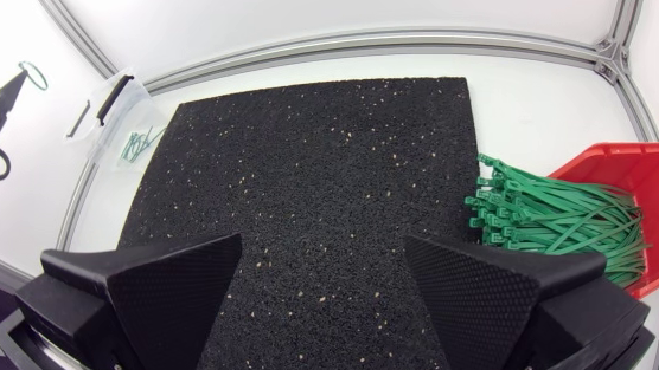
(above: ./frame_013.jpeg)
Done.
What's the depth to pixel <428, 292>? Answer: 8.7 cm.
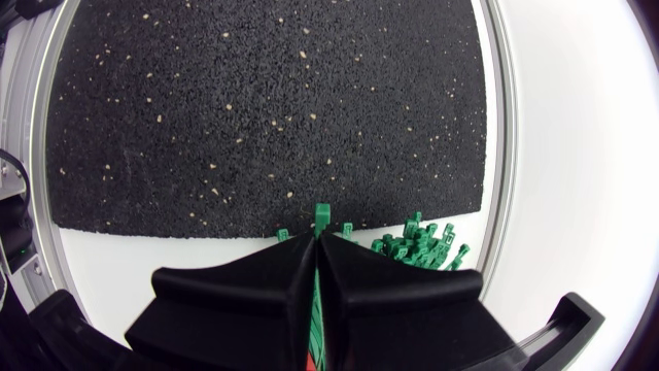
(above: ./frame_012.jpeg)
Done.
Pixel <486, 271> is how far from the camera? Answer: 37.5 cm.
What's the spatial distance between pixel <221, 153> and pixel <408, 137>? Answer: 19.7 cm.
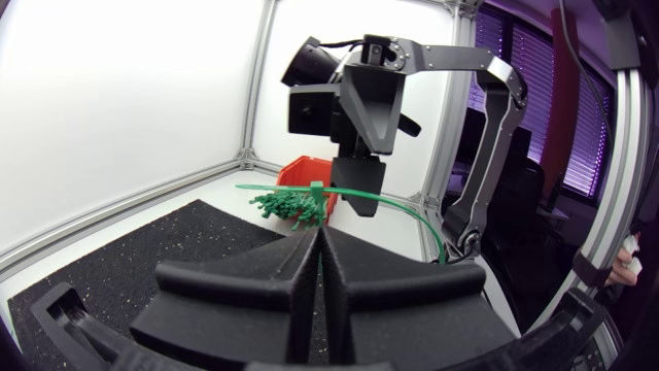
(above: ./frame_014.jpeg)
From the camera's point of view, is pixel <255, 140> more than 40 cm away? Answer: Yes.
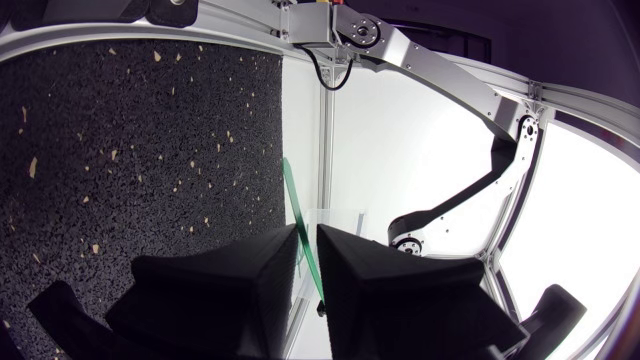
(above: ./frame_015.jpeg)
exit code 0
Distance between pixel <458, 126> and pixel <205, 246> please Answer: 75.3 cm.
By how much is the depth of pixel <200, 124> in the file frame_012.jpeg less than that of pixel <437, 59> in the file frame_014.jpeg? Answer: 13.5 cm.
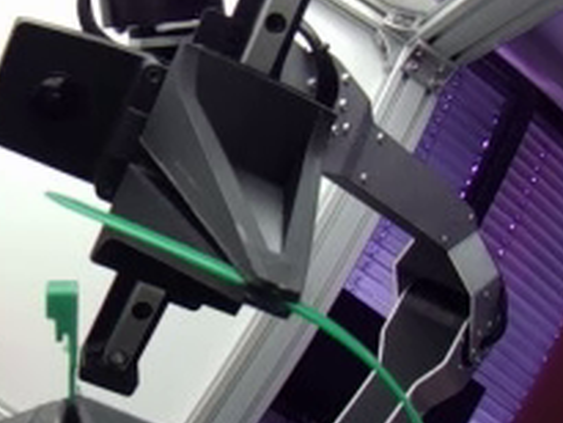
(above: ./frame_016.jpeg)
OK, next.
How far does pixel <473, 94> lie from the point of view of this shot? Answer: 284.1 cm.
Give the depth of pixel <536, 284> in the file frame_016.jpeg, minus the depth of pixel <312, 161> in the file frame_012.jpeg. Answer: 260.3 cm.
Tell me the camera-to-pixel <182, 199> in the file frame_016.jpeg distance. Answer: 15.4 cm.
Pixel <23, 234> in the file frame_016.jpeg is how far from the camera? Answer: 77.8 cm.
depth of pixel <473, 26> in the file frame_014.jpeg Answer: 55.1 cm.
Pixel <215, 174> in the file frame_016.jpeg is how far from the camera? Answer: 13.2 cm.
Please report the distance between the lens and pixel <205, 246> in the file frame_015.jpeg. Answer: 19.4 cm.
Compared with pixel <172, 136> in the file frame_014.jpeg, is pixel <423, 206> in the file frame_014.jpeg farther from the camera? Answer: Yes.
